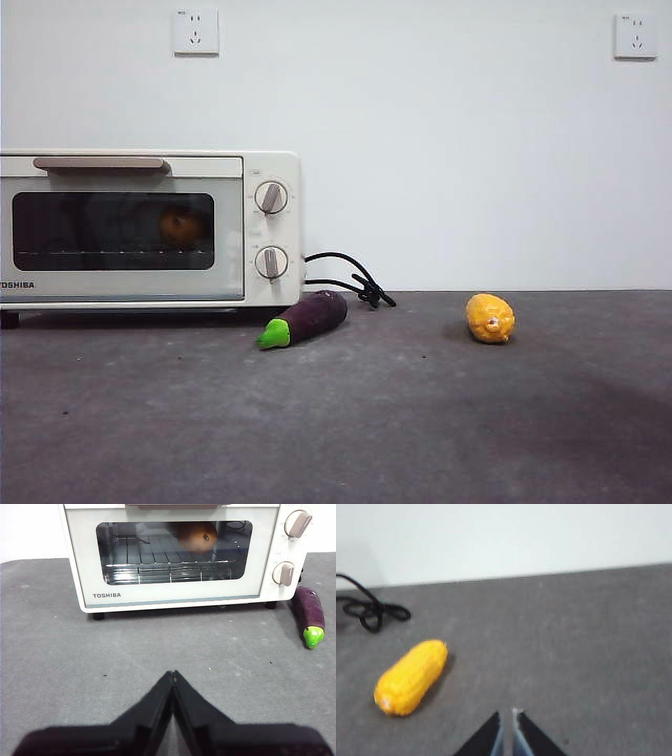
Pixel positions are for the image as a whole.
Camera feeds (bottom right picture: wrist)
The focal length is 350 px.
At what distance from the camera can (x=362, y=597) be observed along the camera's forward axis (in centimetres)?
74.5

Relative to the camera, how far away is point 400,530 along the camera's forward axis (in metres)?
0.752

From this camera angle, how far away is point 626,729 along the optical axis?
319mm

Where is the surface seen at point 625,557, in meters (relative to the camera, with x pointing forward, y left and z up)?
(0.773, -0.262, 0.158)

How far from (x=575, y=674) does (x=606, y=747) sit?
0.119m

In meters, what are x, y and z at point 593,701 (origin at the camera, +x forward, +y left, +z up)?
(0.360, -0.092, -0.074)

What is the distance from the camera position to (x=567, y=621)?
1.786ft

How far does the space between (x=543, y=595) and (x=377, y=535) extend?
1.219 ft

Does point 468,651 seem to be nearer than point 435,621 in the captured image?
Yes

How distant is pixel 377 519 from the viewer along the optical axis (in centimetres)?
74.2

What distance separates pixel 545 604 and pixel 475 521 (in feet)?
0.839

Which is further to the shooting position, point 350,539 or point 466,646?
point 350,539

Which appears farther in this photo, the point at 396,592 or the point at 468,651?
the point at 396,592

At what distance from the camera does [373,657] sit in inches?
19.53

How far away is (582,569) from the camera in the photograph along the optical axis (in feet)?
2.580

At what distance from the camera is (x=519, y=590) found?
697 millimetres

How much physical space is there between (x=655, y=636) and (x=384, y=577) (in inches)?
22.95

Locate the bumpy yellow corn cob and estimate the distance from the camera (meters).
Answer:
(412, 677), 0.370 meters
